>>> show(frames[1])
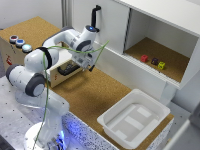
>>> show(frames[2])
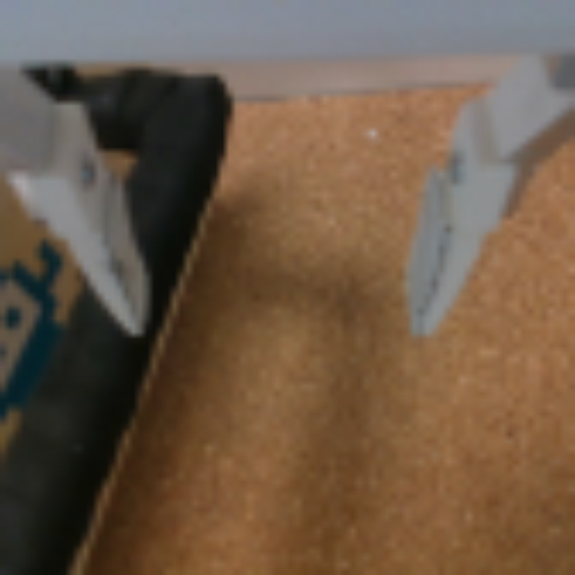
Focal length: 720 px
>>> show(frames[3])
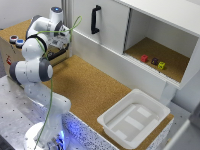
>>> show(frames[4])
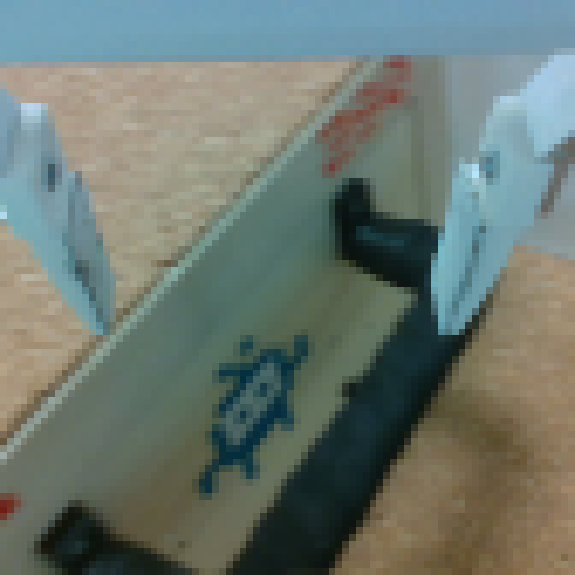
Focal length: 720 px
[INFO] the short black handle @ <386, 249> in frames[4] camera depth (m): 0.333
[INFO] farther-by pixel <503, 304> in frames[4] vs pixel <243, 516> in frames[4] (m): 0.140
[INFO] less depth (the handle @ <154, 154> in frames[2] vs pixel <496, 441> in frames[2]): handle @ <154, 154> in frames[2]
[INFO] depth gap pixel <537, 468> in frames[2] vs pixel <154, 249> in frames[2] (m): 0.087
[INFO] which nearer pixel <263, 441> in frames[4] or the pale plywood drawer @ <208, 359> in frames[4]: pale plywood drawer @ <208, 359> in frames[4]
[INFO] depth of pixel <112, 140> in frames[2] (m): 0.290
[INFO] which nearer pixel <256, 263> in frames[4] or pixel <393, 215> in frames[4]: pixel <256, 263> in frames[4]
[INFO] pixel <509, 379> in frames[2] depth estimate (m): 0.344
